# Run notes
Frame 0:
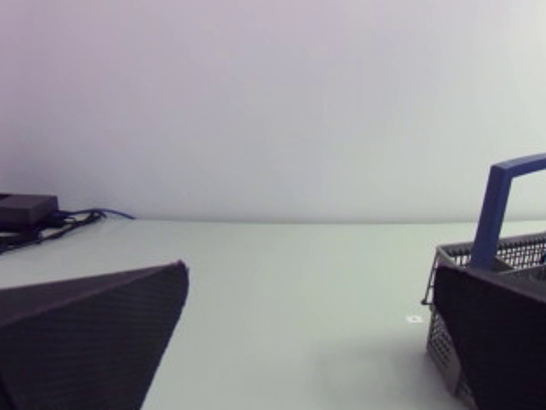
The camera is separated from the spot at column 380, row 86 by 734 millimetres.
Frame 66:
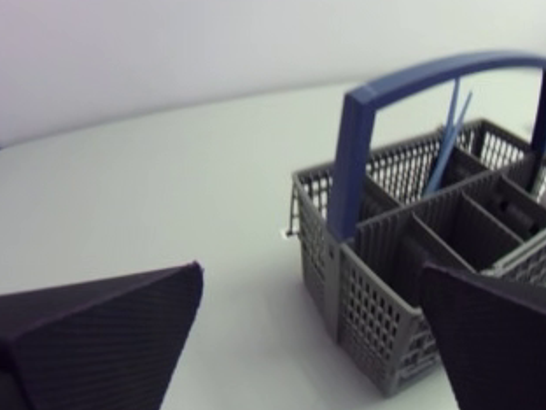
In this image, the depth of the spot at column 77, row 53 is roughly 598 millimetres.
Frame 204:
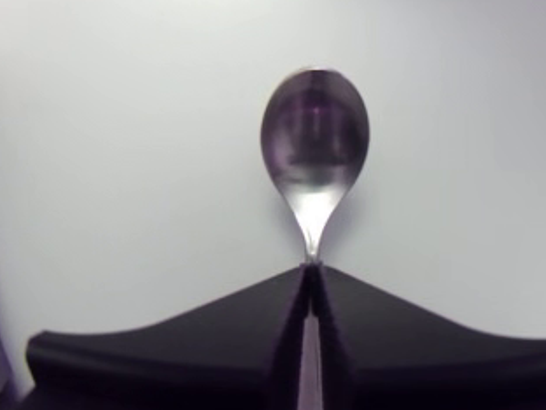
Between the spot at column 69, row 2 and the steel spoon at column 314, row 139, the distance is 114 millimetres.
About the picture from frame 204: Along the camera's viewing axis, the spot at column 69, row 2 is 127 millimetres out.
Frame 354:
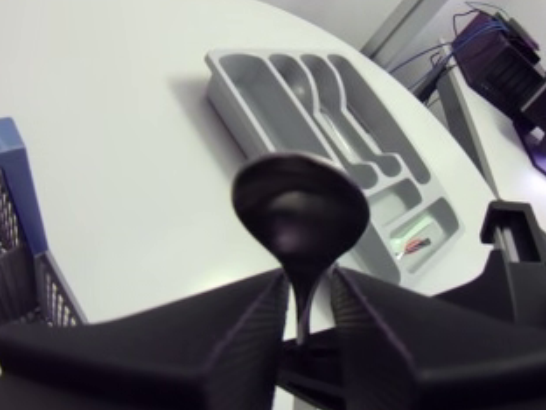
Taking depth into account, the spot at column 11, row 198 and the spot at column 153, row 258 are 210 millimetres apart.
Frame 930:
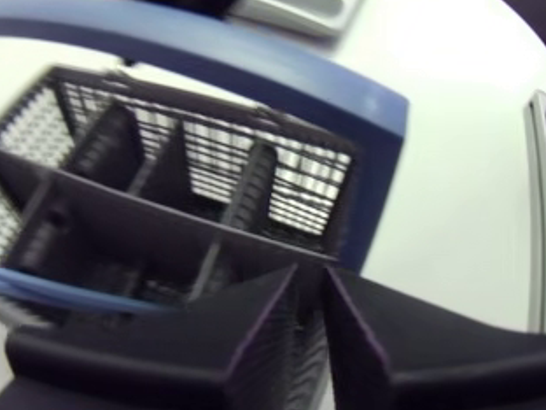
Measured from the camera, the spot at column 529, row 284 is 293 millimetres away.
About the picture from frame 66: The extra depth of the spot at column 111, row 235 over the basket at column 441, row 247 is 183 millimetres.
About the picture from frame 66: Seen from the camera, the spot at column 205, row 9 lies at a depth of 610 millimetres.
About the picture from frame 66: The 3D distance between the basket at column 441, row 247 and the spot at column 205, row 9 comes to 558 millimetres.
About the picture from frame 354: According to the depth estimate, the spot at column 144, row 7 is 534 millimetres from the camera.
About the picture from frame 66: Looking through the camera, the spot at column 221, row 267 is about 389 millimetres away.
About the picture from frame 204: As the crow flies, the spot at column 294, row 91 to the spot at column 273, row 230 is 52 millimetres.
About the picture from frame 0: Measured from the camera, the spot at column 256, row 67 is 738 millimetres away.
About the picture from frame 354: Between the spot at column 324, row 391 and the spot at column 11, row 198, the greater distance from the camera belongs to the spot at column 11, row 198.
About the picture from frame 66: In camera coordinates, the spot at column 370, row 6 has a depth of 666 millimetres.
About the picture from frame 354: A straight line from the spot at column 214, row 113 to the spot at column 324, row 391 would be 422 millimetres long.
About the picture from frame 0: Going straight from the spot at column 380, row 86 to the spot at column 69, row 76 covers 667 millimetres.
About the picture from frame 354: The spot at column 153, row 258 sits 343 millimetres from the camera.
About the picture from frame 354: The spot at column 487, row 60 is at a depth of 1024 millimetres.
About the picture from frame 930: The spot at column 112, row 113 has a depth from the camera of 235 millimetres.
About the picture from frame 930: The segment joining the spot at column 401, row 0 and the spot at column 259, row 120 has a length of 464 millimetres.
